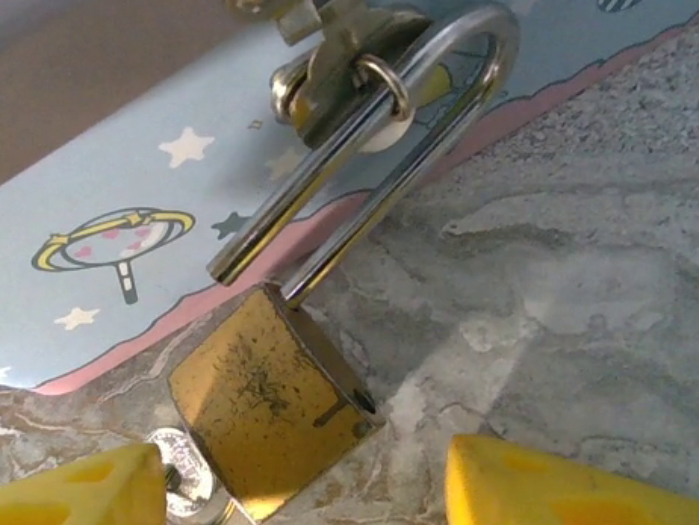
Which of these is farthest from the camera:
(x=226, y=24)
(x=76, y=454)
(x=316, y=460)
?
(x=76, y=454)

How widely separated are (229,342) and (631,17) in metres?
0.089

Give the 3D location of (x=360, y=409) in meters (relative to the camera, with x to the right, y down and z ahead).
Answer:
(0.002, 0.022, 0.090)

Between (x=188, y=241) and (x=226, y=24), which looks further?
(x=188, y=241)

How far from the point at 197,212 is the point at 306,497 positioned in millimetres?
52

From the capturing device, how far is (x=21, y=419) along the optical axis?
117mm

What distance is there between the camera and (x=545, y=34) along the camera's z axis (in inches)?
3.78

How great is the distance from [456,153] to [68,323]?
0.076 m

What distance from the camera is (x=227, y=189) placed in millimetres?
87

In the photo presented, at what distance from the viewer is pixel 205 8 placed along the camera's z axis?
0.194 feet

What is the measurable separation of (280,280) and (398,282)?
2.3 centimetres

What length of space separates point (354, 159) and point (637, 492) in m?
0.060

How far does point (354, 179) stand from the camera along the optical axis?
100mm

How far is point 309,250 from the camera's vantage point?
113mm

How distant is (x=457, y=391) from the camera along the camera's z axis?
0.339 ft

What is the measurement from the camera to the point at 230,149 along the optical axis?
80 mm

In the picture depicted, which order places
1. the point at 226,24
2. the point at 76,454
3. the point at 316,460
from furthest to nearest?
1. the point at 76,454
2. the point at 316,460
3. the point at 226,24

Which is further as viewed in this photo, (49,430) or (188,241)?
(49,430)

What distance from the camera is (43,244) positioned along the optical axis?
0.255 ft

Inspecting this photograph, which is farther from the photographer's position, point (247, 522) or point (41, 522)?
point (247, 522)

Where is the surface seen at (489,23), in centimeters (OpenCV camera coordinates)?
(1.9, -3.2, 8.0)

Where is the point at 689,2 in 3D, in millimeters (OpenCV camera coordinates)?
(61, -47, 109)

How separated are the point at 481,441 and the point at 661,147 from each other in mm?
63
